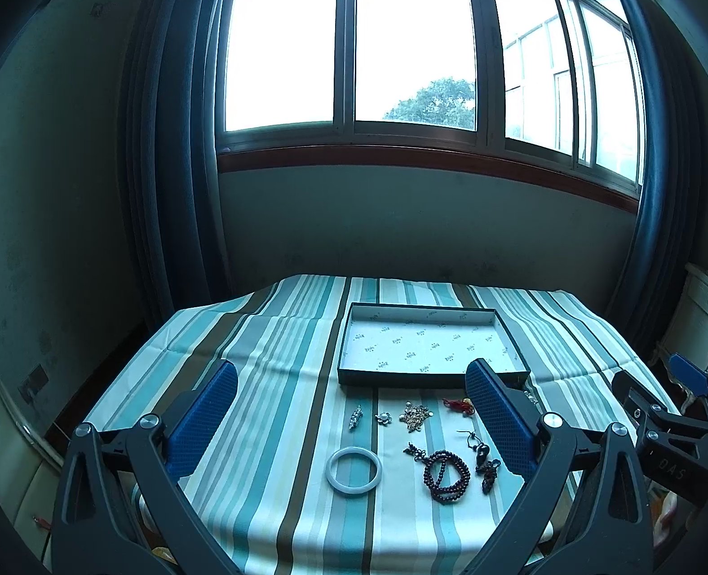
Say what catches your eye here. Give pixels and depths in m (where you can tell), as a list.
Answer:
- striped cloth (280,354): 0.486 m
- red charm (459,405): 0.371 m
- wide window (348,62)

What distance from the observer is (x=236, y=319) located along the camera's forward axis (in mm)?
577

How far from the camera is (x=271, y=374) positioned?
44.0 cm

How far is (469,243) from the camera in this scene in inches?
37.90

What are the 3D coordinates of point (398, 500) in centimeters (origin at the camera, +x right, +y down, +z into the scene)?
(5.2, 24.8, 24.8)

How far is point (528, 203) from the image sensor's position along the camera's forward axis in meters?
0.868

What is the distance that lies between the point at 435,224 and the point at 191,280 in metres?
0.893

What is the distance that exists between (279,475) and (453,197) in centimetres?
93.9

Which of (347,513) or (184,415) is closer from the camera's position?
(184,415)

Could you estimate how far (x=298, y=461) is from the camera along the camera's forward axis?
0.298 metres

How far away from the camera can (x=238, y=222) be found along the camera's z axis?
3.243 ft

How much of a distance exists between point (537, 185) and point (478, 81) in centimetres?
47.7

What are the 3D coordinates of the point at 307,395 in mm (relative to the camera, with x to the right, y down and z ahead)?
(-71, 168, 402)

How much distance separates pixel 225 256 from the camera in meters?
0.987

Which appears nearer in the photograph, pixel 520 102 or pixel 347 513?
pixel 347 513

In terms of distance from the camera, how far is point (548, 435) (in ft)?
0.192

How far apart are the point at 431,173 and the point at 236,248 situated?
79.5 centimetres

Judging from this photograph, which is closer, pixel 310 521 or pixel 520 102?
pixel 310 521
